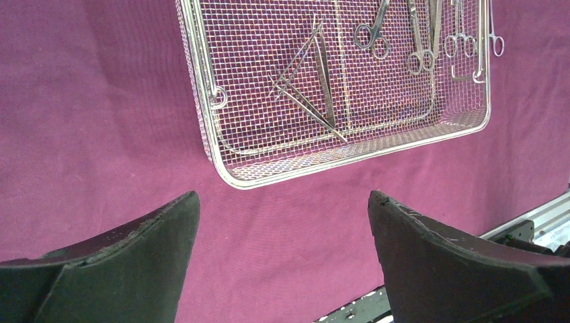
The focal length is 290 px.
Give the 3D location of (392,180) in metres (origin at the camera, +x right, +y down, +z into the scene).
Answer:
(0.143, 0.024, 0.387)

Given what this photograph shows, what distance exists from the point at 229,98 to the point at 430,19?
30.1cm

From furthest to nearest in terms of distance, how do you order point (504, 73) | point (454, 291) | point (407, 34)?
point (504, 73) → point (407, 34) → point (454, 291)

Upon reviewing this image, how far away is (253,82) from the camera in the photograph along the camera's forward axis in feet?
0.944

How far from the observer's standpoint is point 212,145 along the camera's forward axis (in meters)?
0.220

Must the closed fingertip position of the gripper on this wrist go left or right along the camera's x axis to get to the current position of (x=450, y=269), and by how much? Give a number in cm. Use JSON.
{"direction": "right", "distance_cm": 4.5}

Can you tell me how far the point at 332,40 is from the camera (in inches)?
12.67

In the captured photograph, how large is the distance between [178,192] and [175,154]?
36mm

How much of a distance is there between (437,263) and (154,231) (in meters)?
0.090

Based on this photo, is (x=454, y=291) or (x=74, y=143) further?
(x=74, y=143)

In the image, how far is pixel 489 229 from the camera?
0.501 metres

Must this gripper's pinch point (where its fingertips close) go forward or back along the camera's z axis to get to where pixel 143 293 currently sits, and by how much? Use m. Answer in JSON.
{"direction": "back", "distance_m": 0.059}

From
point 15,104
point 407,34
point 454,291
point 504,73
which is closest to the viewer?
point 454,291

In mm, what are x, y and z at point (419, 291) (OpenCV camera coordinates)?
(43, 42, 93)

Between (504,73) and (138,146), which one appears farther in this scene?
(504,73)

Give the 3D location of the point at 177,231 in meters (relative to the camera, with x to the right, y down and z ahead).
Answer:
(-0.045, 0.028, 0.120)

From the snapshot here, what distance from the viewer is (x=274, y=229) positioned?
0.317 metres

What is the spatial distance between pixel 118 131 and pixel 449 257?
254 mm

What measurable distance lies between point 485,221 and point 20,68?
0.633 m

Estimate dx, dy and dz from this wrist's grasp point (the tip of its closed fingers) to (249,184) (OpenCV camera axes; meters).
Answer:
(-0.028, 0.000, 0.079)

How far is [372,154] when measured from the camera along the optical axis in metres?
0.285

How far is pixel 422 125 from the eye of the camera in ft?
1.301

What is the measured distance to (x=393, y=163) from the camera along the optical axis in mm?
385

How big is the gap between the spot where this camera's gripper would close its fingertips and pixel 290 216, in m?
0.180

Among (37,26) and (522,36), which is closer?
(37,26)

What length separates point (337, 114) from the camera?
0.333m

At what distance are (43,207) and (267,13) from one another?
26.0 cm
